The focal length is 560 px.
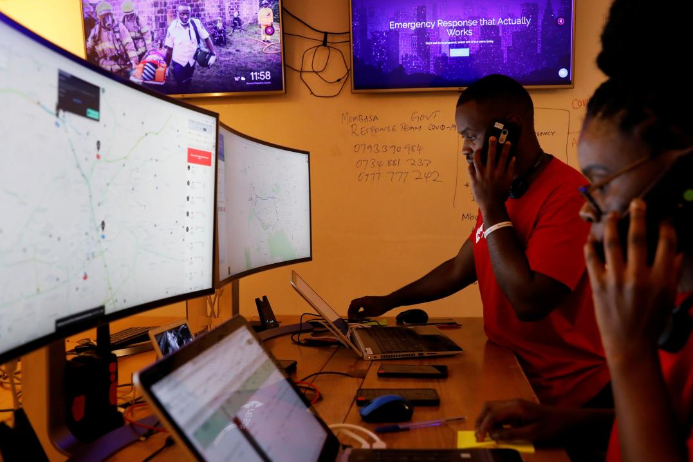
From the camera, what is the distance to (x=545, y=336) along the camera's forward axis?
1.46 m

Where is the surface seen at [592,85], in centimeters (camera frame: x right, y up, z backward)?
(124, 73, -281)

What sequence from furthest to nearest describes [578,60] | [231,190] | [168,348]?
[578,60] > [231,190] > [168,348]

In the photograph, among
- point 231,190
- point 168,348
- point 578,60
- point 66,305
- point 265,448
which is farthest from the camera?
point 578,60

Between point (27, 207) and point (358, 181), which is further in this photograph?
point (358, 181)

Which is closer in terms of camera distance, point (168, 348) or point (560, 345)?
point (168, 348)

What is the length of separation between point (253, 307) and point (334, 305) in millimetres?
454

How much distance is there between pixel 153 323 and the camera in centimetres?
195

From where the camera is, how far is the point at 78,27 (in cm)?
315

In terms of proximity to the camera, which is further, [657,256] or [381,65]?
[381,65]

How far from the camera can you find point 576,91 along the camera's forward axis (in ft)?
9.29

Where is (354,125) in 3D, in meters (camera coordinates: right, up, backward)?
(0.04, 0.56, -2.96)

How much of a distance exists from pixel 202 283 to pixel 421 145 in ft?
6.53

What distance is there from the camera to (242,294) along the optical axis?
9.98 feet

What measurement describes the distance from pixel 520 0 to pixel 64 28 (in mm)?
2446

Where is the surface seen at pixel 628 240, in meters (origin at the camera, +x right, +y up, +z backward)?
(0.35, -0.01, -0.69)

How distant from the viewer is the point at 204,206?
1138 mm

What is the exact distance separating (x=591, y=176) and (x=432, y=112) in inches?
87.2

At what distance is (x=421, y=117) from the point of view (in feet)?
9.56

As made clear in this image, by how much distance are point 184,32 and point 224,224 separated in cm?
192

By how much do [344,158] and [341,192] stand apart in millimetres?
177

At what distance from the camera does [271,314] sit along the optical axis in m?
1.75

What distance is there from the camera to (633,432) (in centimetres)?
62
